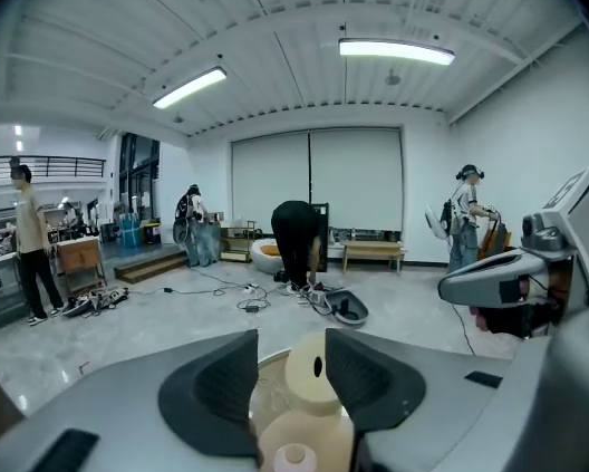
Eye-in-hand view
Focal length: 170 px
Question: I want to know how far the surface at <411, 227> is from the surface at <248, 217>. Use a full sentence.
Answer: The segment joining the surface at <411, 227> and the surface at <248, 217> has a length of 340.9 cm.

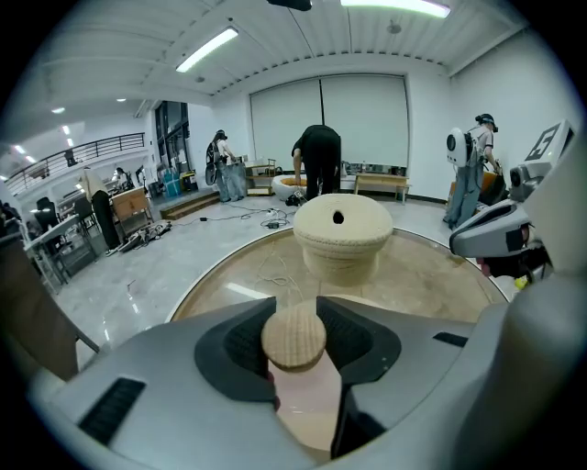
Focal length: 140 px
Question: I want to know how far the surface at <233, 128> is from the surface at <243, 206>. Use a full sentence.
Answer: The segment joining the surface at <233, 128> and the surface at <243, 206> has a length of 239.1 cm.

